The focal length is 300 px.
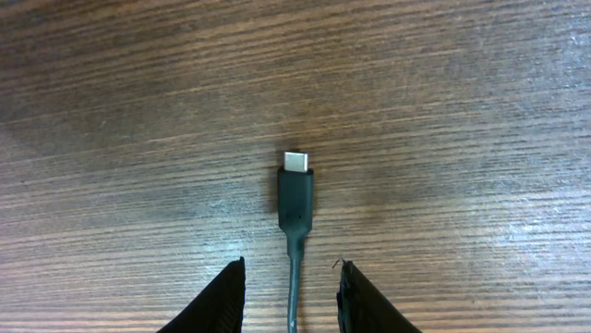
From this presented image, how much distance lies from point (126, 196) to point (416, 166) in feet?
0.35

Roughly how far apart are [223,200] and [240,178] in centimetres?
1.2

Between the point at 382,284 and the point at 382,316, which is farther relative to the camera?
the point at 382,284

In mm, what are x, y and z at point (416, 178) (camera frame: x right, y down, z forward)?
(42, 4, 100)

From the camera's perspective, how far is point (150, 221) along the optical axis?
4.66 inches

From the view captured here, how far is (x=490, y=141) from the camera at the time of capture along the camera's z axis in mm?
93

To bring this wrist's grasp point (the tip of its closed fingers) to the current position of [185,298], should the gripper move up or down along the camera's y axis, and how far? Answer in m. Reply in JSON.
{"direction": "down", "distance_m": 0.024}

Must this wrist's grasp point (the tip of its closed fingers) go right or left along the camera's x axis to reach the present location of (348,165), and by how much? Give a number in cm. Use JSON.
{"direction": "right", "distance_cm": 1.9}

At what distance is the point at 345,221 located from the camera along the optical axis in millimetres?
109

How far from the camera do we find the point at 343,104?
0.308 feet

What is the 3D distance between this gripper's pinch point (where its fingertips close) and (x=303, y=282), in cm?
3.0

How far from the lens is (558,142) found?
0.09 meters

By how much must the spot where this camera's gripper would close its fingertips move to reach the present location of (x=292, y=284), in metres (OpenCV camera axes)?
(0.000, 0.013, 0.025)

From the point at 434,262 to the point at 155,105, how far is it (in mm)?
115

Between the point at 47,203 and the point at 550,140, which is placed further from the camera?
the point at 47,203

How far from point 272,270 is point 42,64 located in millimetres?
110

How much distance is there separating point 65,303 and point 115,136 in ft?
0.31

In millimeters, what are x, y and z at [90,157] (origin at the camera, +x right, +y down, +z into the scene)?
(-75, -3, 111)

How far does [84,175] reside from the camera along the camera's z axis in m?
0.11

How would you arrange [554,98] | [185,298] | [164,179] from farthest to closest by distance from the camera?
[185,298] > [164,179] > [554,98]

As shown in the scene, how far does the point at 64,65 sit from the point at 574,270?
0.19m

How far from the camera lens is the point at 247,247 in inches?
4.65

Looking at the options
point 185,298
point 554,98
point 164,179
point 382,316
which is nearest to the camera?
point 382,316

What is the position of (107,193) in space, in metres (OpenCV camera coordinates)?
(-0.072, 0.011, 0.116)

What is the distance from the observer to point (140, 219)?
4.67 inches

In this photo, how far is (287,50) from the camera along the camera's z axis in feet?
0.29

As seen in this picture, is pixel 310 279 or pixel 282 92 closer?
pixel 282 92
